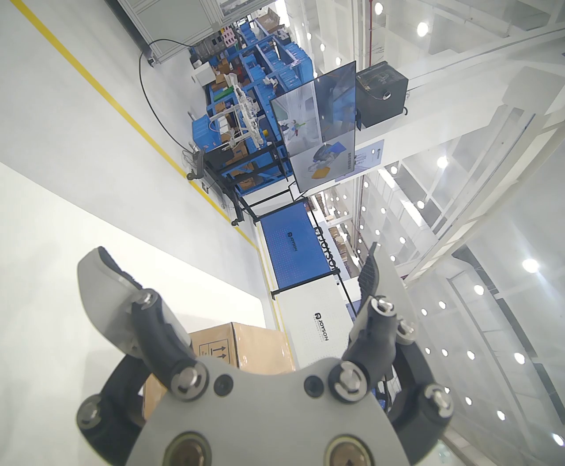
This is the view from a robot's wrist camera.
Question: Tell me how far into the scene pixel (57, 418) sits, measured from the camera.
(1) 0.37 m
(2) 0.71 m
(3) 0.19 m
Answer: (3)

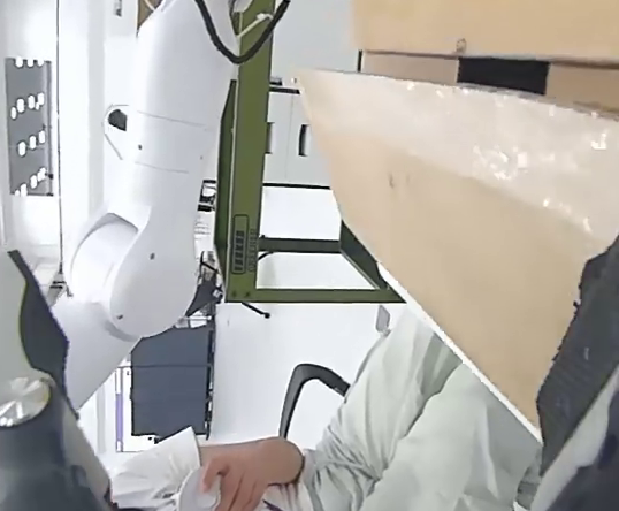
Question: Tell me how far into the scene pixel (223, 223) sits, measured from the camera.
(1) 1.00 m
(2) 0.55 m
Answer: (1)

